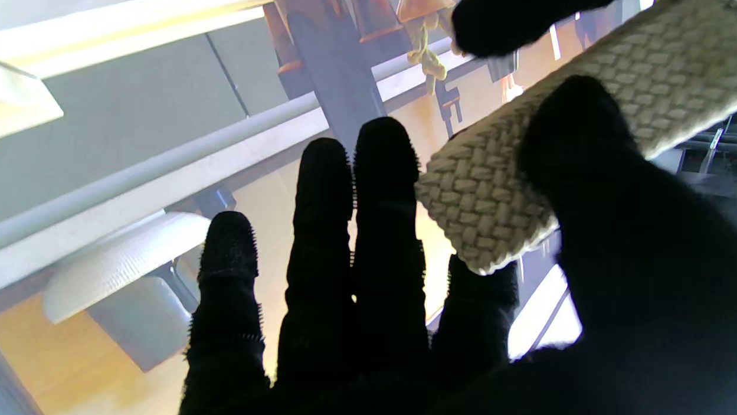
Prompt: I need the actual distance from the spot at pixel (465, 204) to the spot at pixel (28, 239), not the on-screen one.
Response: ~13.6 in

Prompt: Is it the spot at pixel (2, 297) or the spot at pixel (465, 204) that's farther from the camera?
Response: The spot at pixel (2, 297) sits farther back.

Prompt: How long would a straight line from the spot at pixel (61, 159) to the spot at pixel (181, 292) be?
Response: Best guess: 6.1 in.

Prompt: Tell me the distance between the camera and the spot at pixel (28, 239).
Response: Somewhere near 10.1 in.

Prompt: Estimate how far from the lens the spot at pixel (154, 156) is.
Response: Its depth is about 11.8 in.

Prompt: the spot at pixel (61, 159) further from lens than the spot at pixel (181, 292)
Answer yes or no.
Response: no

Prompt: How far off is the spot at pixel (690, 18) from whoever took this picture?
Response: 3.5 in, roughly.

Prompt: need distance the spot at pixel (2, 297) to the spot at pixel (690, 18)
Response: My estimate is 17.2 in.

